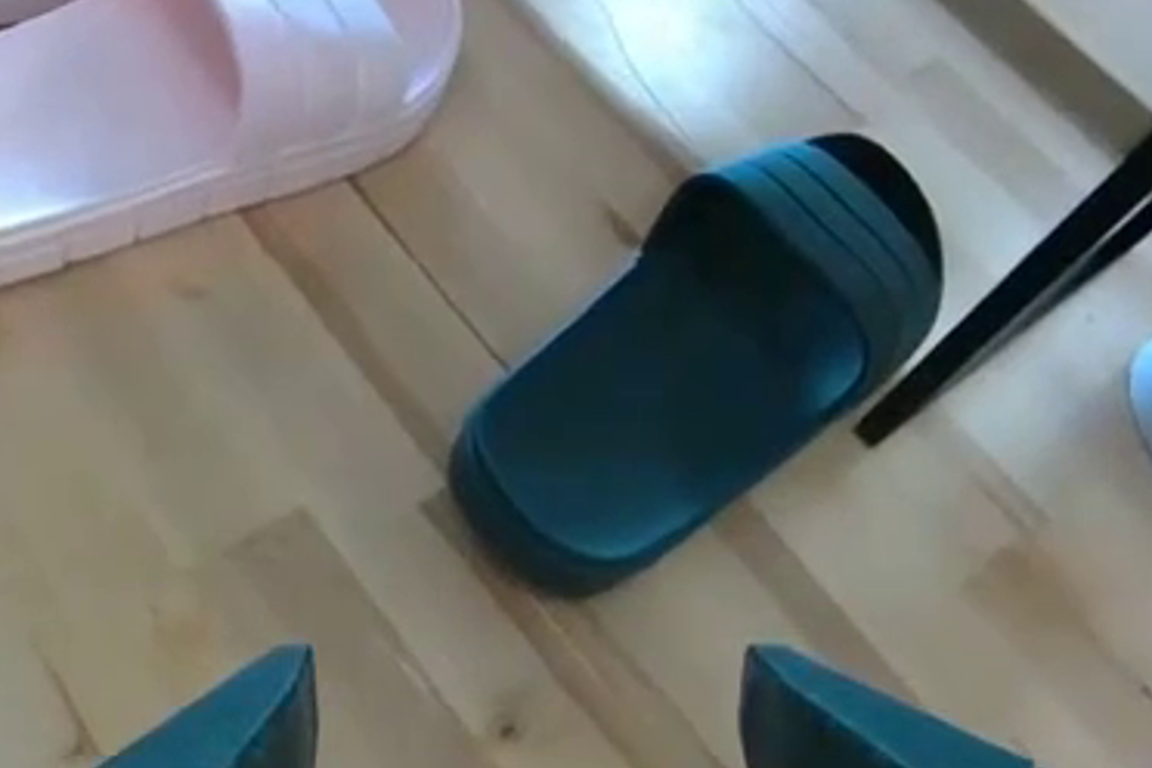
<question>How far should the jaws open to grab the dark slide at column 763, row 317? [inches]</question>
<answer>Roughly 3.3 inches.</answer>
